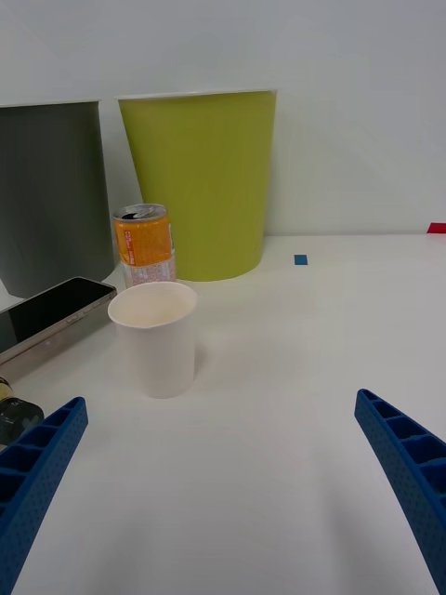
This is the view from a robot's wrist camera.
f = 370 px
Which would be harder to squeeze onto a nearly full shelf, the white paper cup or the light green bin at (x=211, y=168)? -> The light green bin.
Along a one-metre shelf, which could you line up fewer of, end to end: the light green bin at (x=211, y=168) or the white paper cup? -> The light green bin.
If the photo were rotated 360 degrees, which side would the gray bin at (x=55, y=207) end up on, right or left? -> Left.
